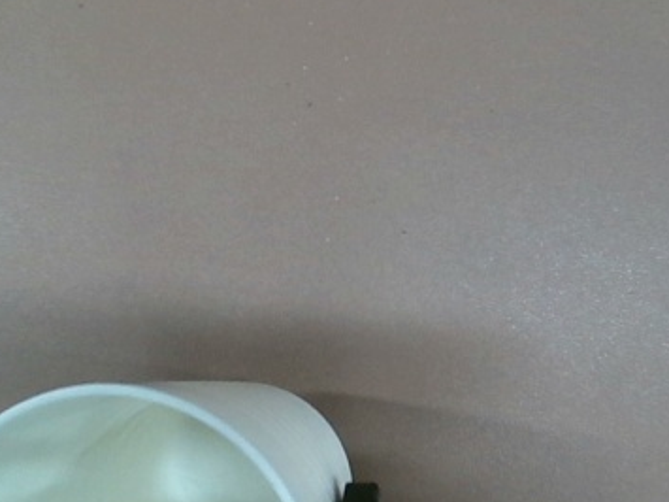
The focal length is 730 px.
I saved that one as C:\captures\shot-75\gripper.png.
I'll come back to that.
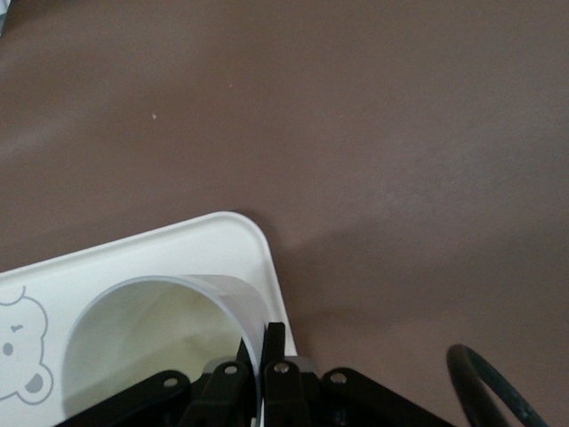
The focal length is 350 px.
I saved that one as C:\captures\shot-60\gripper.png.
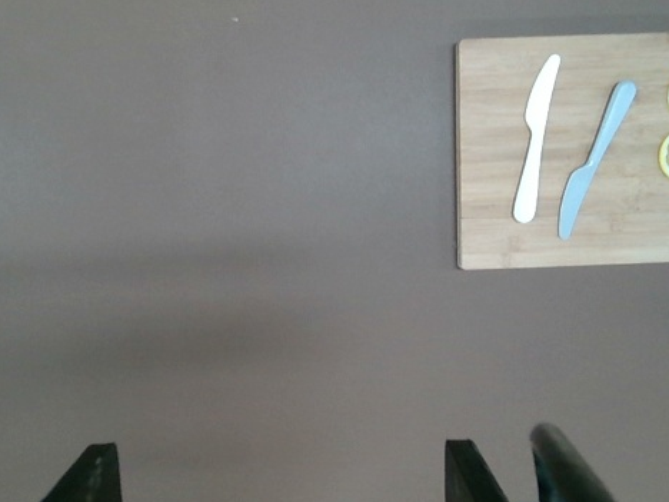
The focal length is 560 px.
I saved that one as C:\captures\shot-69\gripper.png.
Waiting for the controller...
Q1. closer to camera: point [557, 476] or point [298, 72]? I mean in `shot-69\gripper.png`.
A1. point [557, 476]

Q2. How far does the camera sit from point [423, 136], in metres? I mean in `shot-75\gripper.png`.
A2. approximately 0.219 m

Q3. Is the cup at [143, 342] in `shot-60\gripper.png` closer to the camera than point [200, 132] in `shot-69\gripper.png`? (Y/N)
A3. Y

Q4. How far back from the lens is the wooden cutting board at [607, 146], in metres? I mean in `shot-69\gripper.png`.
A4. approximately 0.585 m

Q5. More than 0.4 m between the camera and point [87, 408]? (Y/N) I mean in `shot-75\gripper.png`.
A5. N

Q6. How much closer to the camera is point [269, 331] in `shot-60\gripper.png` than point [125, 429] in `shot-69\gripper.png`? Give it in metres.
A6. 0.466 m

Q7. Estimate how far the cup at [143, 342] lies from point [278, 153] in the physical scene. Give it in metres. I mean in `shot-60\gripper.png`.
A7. approximately 0.155 m

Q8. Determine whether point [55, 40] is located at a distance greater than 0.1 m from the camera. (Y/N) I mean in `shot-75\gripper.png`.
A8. Y

